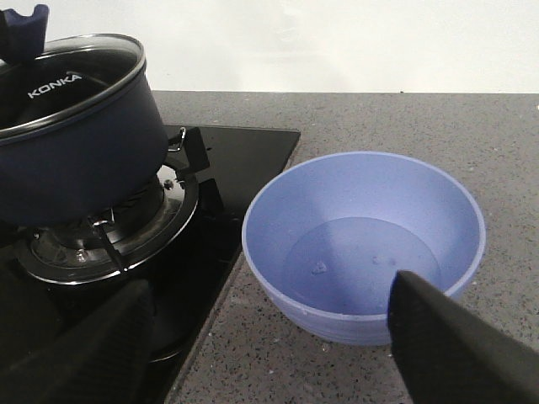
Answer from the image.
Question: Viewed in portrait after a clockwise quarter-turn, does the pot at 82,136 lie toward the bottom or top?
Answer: top

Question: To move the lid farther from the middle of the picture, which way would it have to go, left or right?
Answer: left

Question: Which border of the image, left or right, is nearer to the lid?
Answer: left

